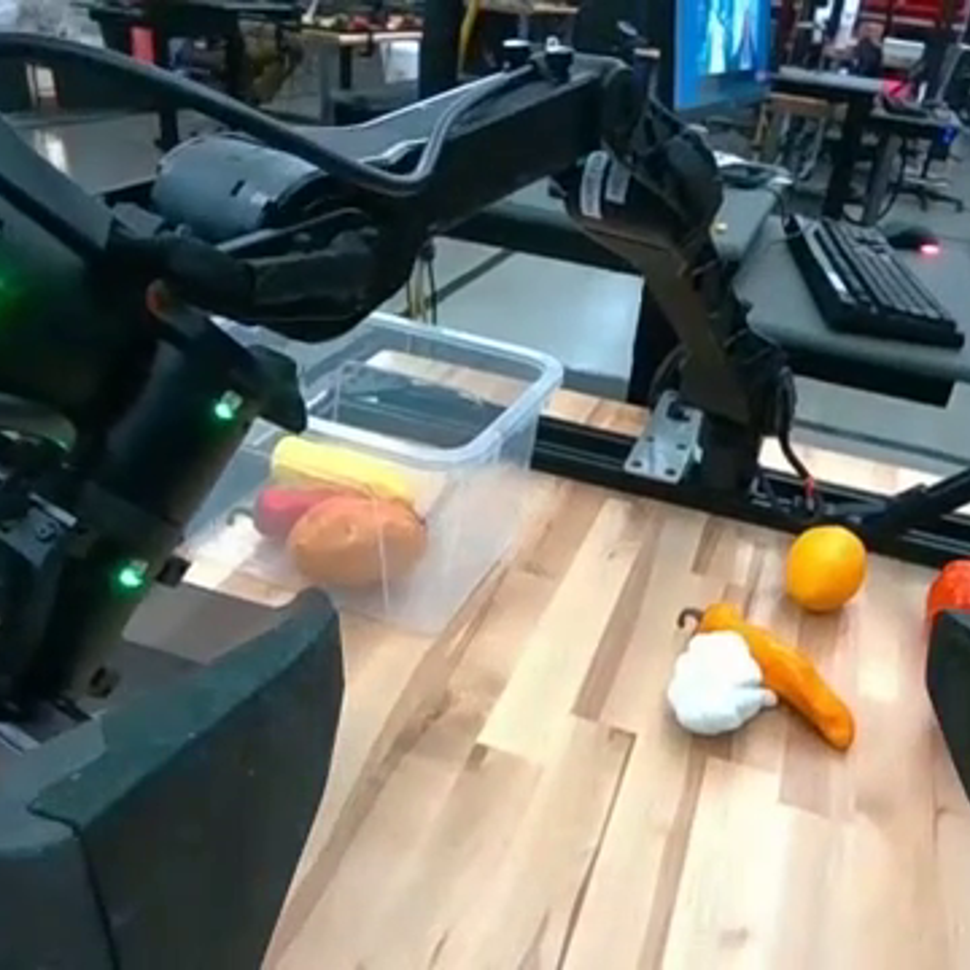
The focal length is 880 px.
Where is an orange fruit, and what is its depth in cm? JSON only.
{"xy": [828, 553], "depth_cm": 64.0}
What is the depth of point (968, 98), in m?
5.331
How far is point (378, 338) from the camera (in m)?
0.677
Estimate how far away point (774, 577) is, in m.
0.687
